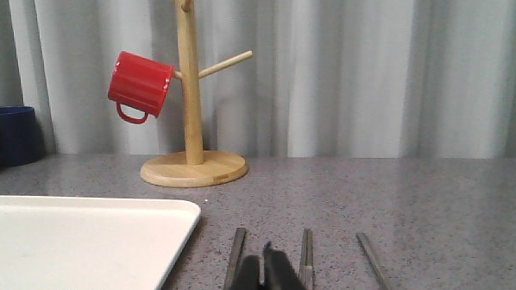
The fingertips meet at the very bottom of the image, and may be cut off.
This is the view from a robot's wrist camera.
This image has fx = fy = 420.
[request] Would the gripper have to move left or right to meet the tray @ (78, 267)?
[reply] left
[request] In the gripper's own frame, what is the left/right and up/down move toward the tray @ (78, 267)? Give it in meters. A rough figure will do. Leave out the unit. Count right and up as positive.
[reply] [-0.15, -0.13]
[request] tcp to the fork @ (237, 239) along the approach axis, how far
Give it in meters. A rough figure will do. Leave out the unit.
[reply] 0.25
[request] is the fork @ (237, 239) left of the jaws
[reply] Yes
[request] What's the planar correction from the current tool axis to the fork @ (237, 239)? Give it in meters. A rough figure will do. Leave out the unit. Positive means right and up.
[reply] [-0.02, -0.13]
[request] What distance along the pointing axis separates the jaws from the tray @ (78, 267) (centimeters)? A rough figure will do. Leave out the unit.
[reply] 20
